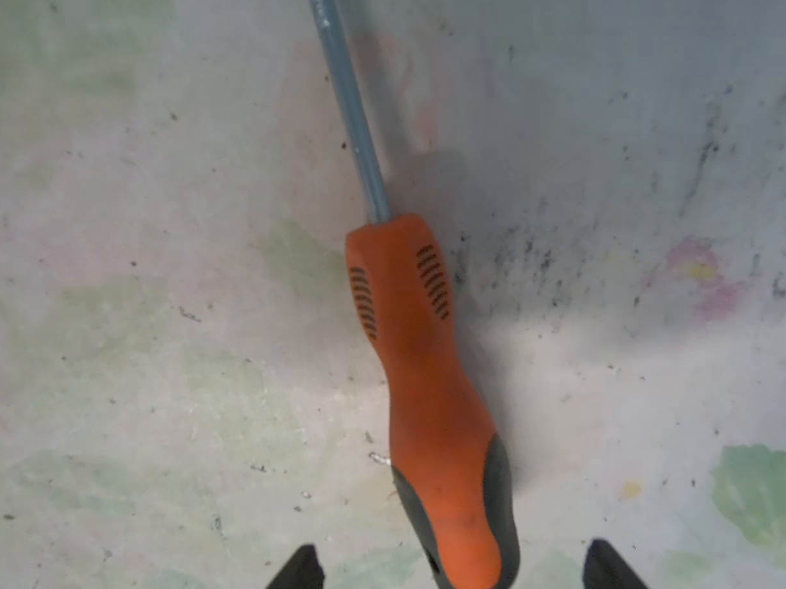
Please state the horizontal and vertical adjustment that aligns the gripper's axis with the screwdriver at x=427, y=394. Go 0.003 m left and 0.026 m up.
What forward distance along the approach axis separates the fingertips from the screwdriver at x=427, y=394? That'd be 0.023 m.
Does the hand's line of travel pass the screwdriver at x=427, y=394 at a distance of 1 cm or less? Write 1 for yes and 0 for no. 0
